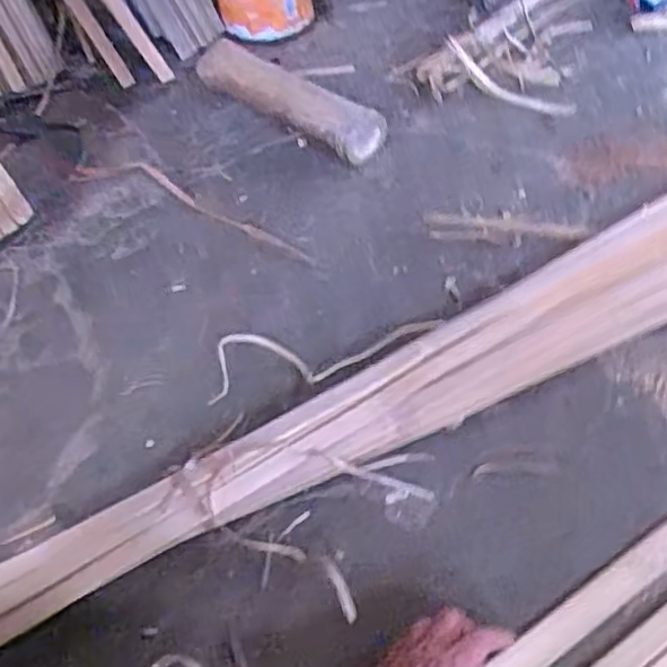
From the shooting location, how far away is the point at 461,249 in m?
0.809

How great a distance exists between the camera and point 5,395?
0.772m

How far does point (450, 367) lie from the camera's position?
0.683m

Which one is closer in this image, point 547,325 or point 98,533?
point 98,533

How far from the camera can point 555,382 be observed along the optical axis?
663 millimetres

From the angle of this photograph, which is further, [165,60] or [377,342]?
[165,60]

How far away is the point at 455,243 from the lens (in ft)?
2.684

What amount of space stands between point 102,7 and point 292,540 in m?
1.027

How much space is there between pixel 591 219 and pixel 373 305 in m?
0.276

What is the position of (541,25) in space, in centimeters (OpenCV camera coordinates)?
(31.7, -46.8, 108.3)

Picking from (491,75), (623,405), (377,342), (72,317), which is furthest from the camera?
(491,75)

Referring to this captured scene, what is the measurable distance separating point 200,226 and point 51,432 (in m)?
0.303

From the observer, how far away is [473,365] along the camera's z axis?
683 millimetres

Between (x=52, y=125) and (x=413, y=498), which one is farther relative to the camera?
(x=52, y=125)

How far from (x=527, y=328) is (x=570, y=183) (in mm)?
259

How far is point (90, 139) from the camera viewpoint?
1056 mm

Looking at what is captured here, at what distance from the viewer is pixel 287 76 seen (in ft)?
3.402

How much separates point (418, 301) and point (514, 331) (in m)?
0.116

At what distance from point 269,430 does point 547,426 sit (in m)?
0.252

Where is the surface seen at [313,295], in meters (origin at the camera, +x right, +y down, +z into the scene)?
(-0.020, -0.041, 0.782)

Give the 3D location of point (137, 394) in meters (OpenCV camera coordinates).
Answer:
(-0.186, 0.059, 0.721)

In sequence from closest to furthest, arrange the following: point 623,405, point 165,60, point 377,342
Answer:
1. point 623,405
2. point 377,342
3. point 165,60

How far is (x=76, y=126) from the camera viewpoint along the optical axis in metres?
1.077
